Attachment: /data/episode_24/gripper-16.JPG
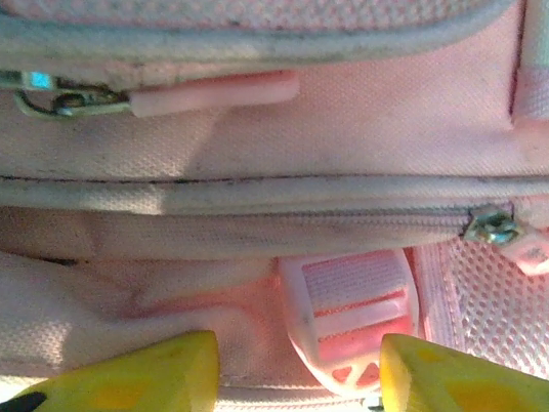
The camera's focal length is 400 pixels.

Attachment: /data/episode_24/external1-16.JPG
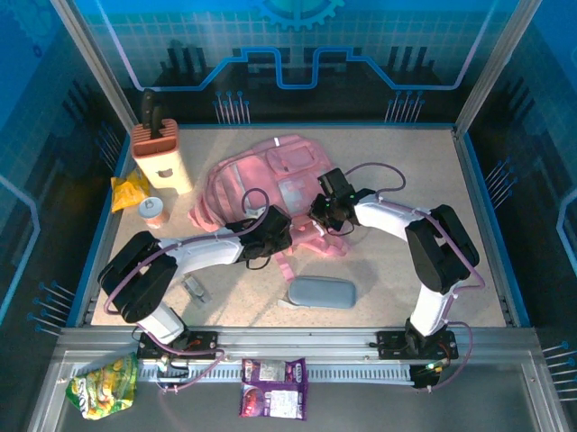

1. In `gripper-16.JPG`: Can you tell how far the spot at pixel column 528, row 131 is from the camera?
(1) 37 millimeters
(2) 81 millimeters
2
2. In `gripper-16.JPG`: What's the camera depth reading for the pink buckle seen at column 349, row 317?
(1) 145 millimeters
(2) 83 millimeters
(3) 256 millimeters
2
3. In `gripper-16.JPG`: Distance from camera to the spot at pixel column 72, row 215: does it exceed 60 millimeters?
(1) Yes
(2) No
1
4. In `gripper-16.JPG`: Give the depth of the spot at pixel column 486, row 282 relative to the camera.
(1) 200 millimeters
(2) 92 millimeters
2
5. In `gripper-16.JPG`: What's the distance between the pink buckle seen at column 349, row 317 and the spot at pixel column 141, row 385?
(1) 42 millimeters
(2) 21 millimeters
1
